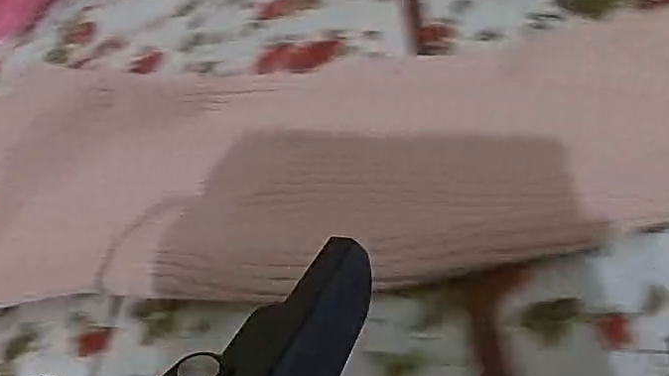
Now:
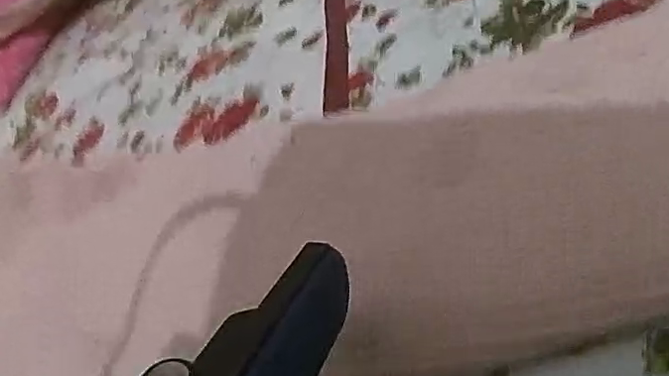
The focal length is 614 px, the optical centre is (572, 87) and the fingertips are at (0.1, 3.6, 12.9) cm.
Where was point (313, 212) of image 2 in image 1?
[420, 140]
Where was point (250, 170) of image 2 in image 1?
[351, 97]
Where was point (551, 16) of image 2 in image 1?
out of view
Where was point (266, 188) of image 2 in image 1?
[372, 115]
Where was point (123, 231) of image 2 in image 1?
[208, 152]
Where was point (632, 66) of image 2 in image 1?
out of view
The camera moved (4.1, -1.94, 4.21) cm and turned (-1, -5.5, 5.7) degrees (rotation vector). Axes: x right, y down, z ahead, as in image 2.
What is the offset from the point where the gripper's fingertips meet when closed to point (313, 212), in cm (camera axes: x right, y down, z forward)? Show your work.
In image 1: (420, 140)
Lens distortion: too large to triangulate
Depth by eye ≈ 15.1 cm
Right of the camera ≈ -6.9 cm
Down from the camera ≈ 3.3 cm
From the fingertips = (right, down, depth) - fingertips = (-6.9, 3.3, 15.1) - (0.1, 3.6, 12.9) = (-7.0, -0.3, 2.2) cm
Between the fingers? no
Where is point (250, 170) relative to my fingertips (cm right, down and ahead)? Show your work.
In image 1: (351, 97)
Lens distortion: too large to triangulate
Depth by eye ≈ 16.9 cm
Right of the camera ≈ -9.9 cm
Down from the camera ≈ 2.5 cm
From the fingertips = (right, down, depth) - fingertips = (-9.9, 2.5, 16.9) - (0.1, 3.6, 12.9) = (-10.0, -1.1, 4.0) cm
Between the fingers? no
